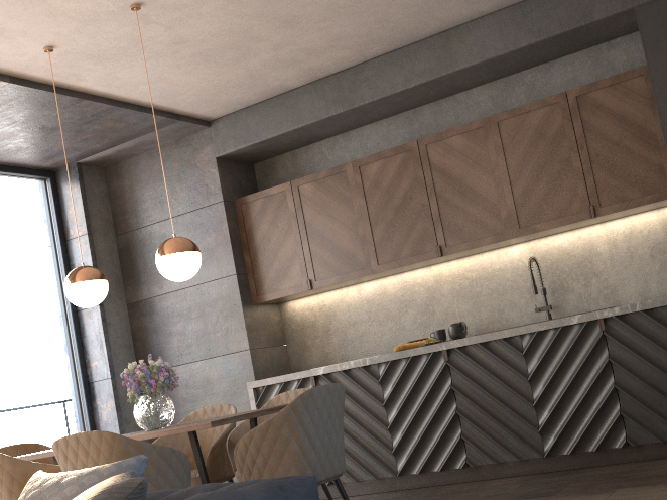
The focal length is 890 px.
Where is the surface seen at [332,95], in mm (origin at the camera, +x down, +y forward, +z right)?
(-1140, 6630, 1)

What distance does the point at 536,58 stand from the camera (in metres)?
6.14

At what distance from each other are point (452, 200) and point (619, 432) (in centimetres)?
196

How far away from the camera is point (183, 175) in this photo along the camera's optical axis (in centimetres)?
738

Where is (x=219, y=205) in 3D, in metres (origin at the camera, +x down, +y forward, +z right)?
(-0.35, 7.18, -0.90)

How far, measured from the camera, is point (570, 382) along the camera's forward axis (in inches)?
216

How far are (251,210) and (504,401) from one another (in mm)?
2628

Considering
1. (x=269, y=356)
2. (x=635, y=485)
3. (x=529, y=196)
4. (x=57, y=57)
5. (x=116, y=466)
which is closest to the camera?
(x=116, y=466)

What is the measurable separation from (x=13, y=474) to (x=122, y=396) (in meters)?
3.18

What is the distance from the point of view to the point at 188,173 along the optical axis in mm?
7352

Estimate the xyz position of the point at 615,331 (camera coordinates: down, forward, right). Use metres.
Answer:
(0.50, 5.39, 1.74)

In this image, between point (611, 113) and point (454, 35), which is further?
point (454, 35)

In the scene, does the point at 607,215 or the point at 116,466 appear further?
the point at 607,215

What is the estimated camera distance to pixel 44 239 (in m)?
7.49

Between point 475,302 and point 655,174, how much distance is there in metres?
1.66

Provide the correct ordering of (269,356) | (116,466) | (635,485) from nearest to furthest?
(116,466)
(635,485)
(269,356)

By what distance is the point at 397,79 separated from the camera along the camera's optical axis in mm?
6342

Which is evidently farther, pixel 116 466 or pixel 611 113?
pixel 611 113

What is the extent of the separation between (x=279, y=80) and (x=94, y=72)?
1.35 m

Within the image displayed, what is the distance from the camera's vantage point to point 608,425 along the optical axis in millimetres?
5386

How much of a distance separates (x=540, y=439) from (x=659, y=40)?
2.60 meters

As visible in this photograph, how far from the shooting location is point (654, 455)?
5242 millimetres

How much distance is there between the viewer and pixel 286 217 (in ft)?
23.0
